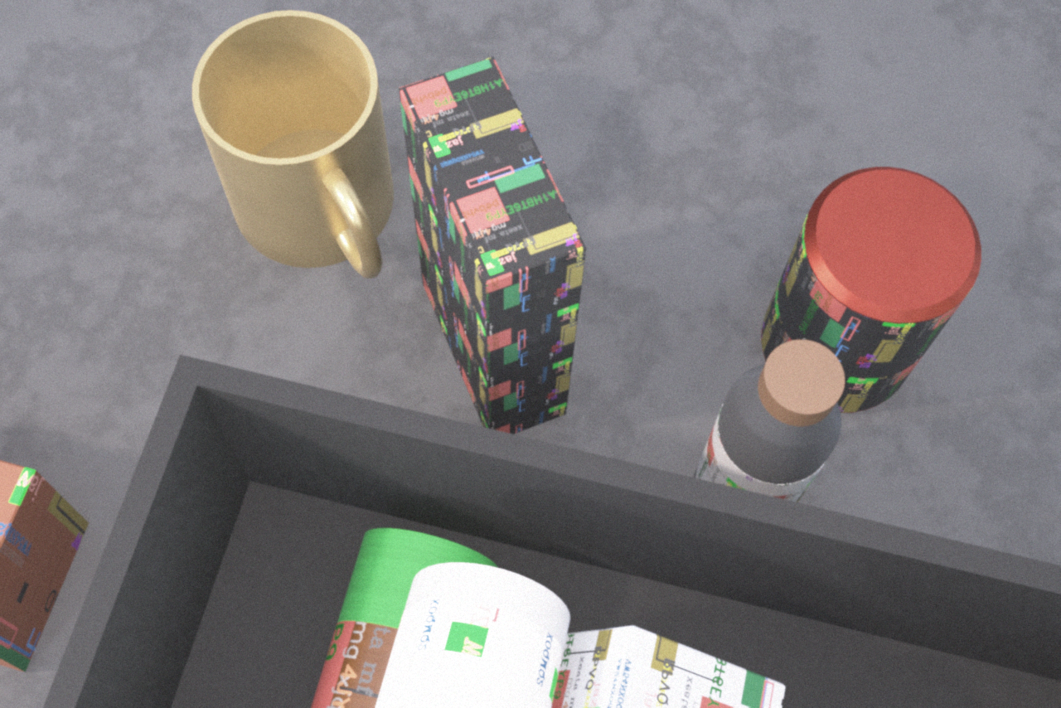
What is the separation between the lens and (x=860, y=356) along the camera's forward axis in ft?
1.878

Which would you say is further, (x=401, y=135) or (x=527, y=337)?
(x=401, y=135)

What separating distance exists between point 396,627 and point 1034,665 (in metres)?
0.275

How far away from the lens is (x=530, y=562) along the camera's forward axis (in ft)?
1.972

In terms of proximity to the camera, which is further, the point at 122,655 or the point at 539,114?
the point at 539,114

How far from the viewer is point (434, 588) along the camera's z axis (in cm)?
48.8

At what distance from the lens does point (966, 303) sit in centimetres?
66.1

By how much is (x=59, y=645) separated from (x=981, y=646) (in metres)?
0.401

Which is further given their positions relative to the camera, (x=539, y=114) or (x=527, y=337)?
(x=539, y=114)

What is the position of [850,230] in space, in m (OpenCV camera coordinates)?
(0.133, -0.052, 0.551)

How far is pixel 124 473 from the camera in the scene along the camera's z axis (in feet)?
2.025

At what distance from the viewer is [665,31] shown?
0.724 metres

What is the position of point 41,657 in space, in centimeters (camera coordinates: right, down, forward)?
(-21.5, 13.3, 58.3)

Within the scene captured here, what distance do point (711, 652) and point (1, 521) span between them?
0.304 meters

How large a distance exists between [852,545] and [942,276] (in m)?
0.126

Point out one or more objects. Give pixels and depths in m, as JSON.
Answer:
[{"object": "mug", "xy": [294, 113], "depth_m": 0.674}, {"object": "can", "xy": [875, 278], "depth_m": 0.542}]

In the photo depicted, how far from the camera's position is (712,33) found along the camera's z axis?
2.377 ft

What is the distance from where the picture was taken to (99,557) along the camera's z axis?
0.601 m
